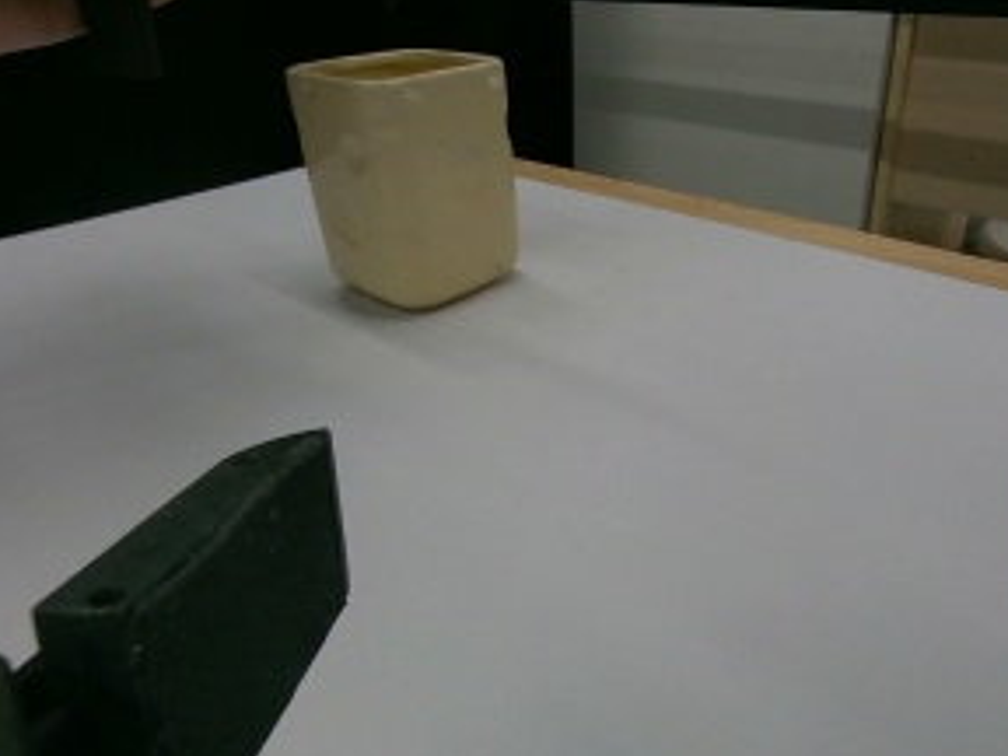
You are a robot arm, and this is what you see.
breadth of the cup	10.0 cm
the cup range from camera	32.7 cm
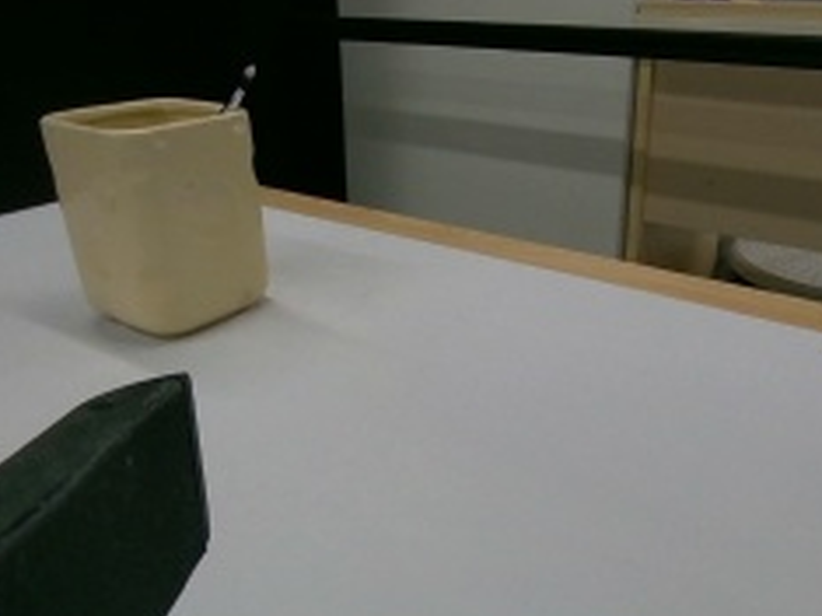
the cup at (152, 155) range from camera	35.8 cm
